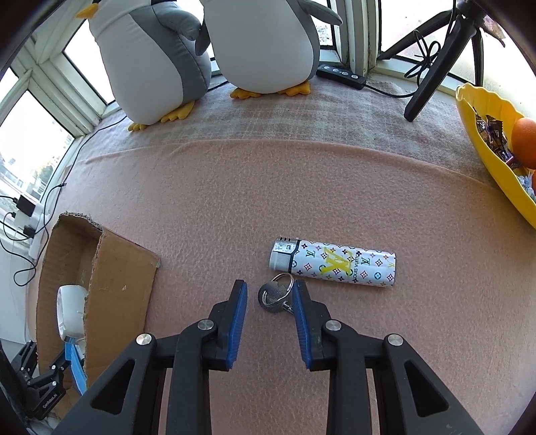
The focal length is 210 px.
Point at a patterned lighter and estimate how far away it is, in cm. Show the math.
Pixel: (319, 260)
Opposite edges: (330, 280), (335, 244)
Span in the image = √((335 - 330)² + (280 - 244)²) = 36 px
True span ≈ 2.2 cm
Depth = focal length · true span / span in the image = 210 · 2.2 / 36 = 12.8 cm
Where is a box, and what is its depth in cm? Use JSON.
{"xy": [114, 292], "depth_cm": 11.1}
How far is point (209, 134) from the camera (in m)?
0.212
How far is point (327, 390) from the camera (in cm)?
10.0
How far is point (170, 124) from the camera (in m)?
0.248
